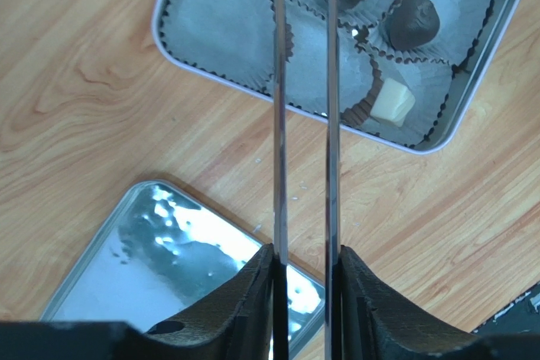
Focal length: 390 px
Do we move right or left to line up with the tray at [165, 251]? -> left
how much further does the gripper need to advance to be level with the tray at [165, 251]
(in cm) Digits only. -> 8.2
